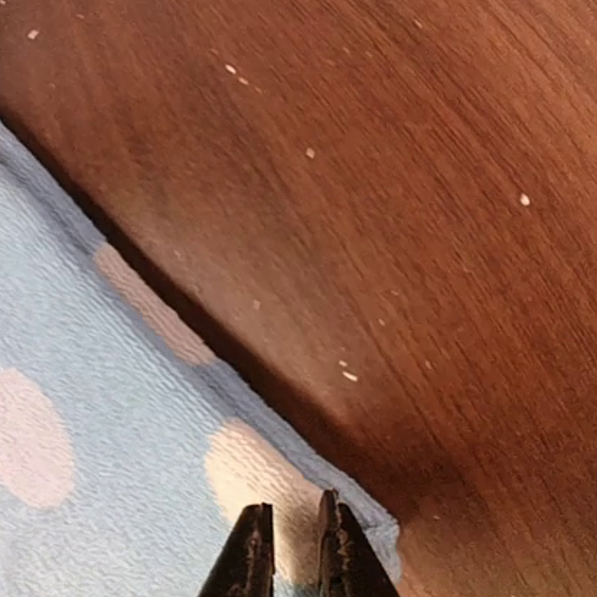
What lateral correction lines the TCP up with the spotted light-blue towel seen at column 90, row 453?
Should be 5.9 cm to the left.
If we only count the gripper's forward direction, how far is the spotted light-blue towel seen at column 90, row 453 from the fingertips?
It's 3.1 cm.
